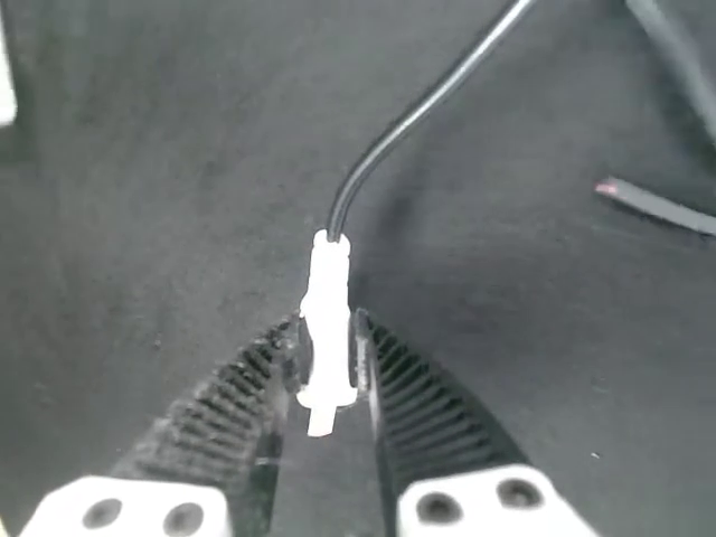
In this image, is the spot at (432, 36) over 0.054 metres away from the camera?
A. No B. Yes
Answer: B
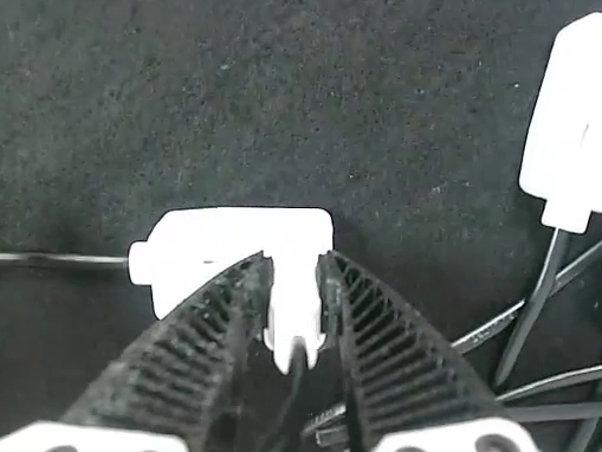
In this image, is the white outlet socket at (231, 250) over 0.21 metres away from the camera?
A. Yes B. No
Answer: B
